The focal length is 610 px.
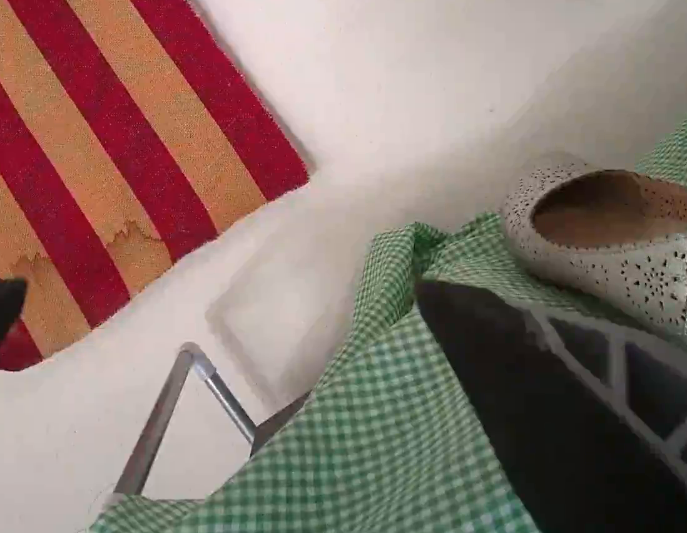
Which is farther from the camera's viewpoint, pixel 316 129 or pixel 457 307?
pixel 316 129

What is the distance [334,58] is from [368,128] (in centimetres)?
6.9

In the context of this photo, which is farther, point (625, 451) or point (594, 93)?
point (594, 93)

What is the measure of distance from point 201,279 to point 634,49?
1.411ft

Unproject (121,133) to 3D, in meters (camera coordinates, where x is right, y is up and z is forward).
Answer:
(-0.194, 0.113, 0.511)

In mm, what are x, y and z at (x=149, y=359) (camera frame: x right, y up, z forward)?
(-168, -87, 541)

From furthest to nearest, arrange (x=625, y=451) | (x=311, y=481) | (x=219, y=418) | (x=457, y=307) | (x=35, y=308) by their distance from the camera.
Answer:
(x=219, y=418) > (x=35, y=308) > (x=311, y=481) > (x=457, y=307) > (x=625, y=451)

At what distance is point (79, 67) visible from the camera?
50.0 centimetres

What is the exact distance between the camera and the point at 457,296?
110 mm

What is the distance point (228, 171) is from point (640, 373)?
46.2 centimetres

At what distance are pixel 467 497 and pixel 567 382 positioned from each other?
15.3cm

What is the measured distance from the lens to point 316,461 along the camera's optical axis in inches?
10.85

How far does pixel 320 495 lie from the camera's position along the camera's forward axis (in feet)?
0.871

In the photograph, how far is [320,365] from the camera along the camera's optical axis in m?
0.551

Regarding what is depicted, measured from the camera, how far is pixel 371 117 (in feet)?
1.731

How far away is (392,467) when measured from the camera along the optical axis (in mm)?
268

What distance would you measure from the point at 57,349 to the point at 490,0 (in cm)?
48.6

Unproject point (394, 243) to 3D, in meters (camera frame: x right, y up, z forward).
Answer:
(0.042, 0.016, 0.491)

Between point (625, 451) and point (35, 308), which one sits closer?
point (625, 451)

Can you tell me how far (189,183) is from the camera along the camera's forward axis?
1.705 ft

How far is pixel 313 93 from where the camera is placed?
522 mm

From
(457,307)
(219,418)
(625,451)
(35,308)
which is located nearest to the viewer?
(625,451)

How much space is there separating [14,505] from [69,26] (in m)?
0.454
